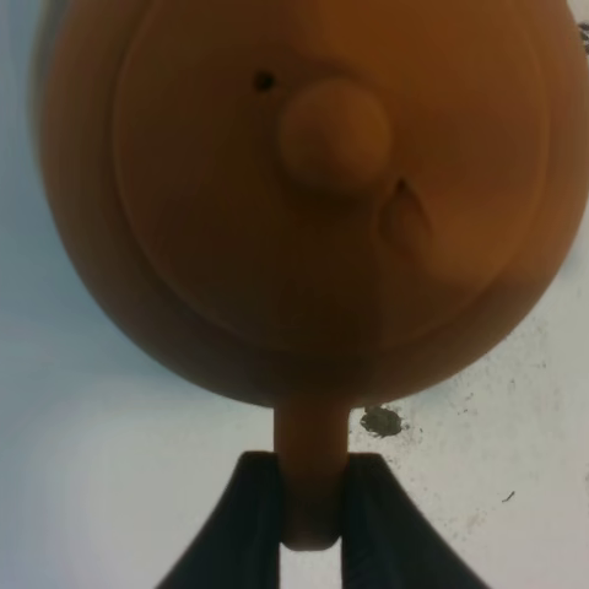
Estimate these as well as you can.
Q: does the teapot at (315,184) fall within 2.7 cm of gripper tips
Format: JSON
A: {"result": false}
